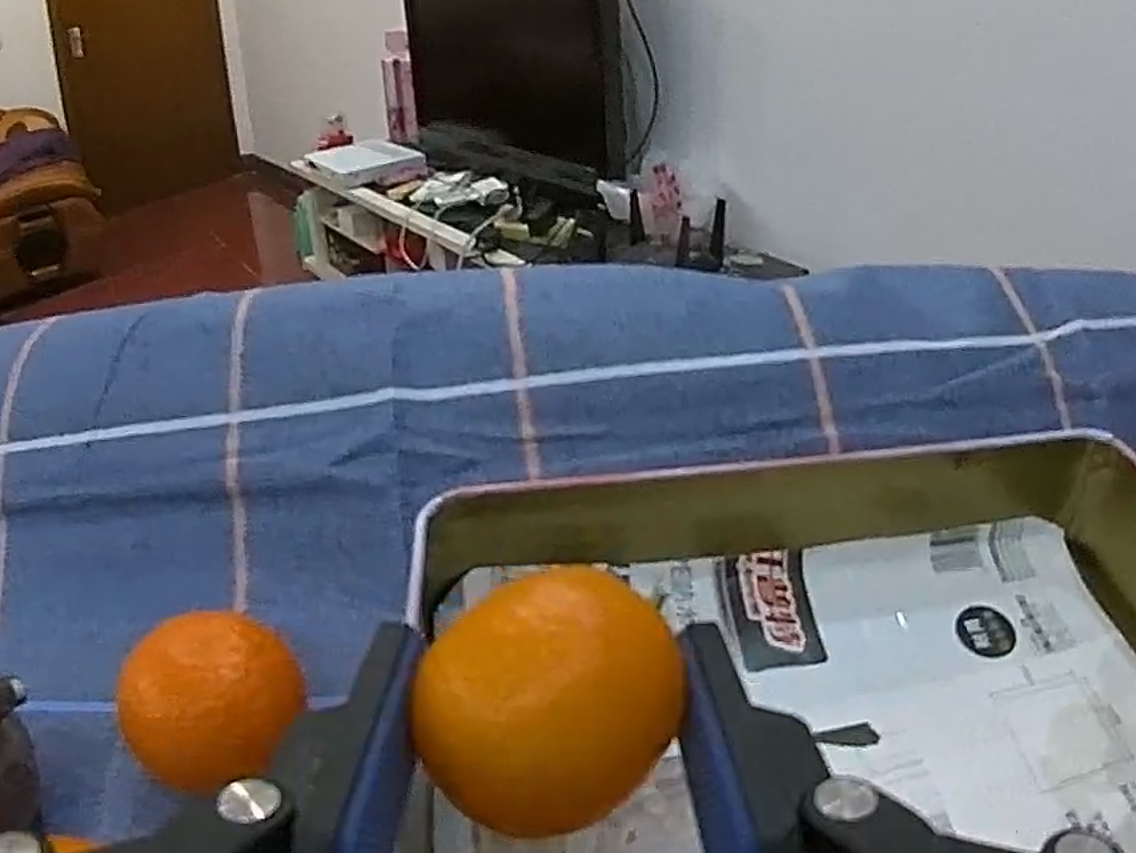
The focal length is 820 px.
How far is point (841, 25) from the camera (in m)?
1.082
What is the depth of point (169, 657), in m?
0.168
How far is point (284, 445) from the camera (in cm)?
23.4
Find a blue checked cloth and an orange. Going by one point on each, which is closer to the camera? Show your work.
Blue checked cloth: pixel (4, 500), depth ≈ 22.9 cm
Orange: pixel (552, 693), depth ≈ 9.6 cm
Comparison: 9.6 < 22.9
Closer to the camera: orange
